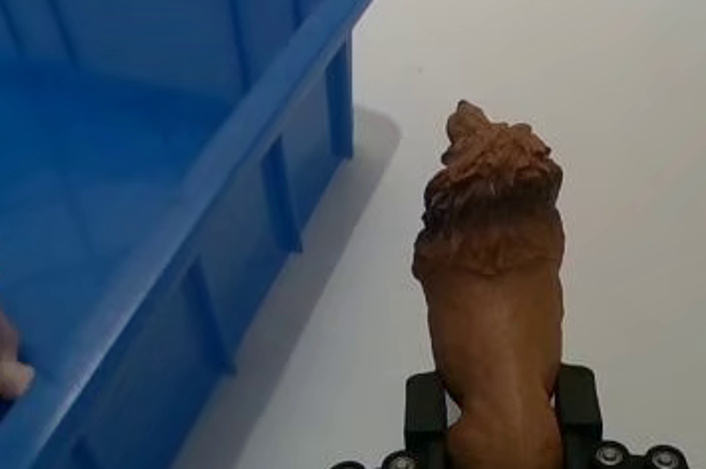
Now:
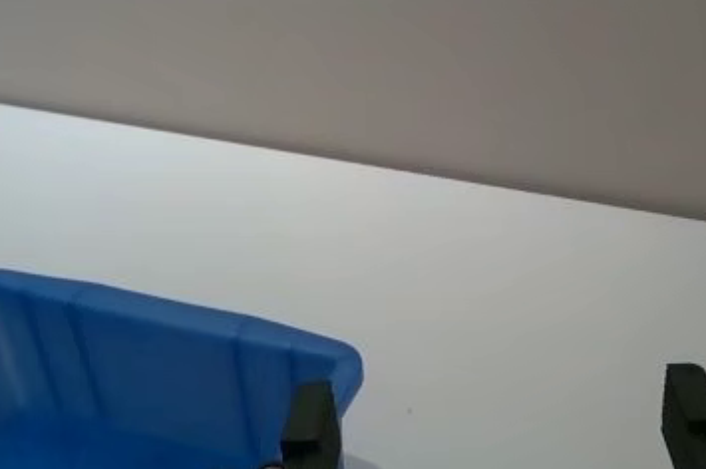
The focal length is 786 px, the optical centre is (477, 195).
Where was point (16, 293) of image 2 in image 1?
out of view
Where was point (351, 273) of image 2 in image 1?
out of view
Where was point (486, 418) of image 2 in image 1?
[504, 79]
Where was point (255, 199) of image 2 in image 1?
out of view
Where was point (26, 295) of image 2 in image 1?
out of view
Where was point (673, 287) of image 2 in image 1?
out of view
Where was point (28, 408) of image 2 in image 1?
out of view
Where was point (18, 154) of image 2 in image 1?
out of view
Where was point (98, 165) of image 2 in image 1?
out of view
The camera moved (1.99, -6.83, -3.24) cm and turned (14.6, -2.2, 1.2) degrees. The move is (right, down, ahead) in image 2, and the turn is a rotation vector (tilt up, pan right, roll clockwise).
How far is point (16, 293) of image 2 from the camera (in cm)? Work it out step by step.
Match in image 1: out of view, so can't triangulate
Depth: about 31.6 cm
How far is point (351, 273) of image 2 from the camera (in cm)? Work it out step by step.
Match in image 1: out of view, so can't triangulate
Depth: about 45.2 cm
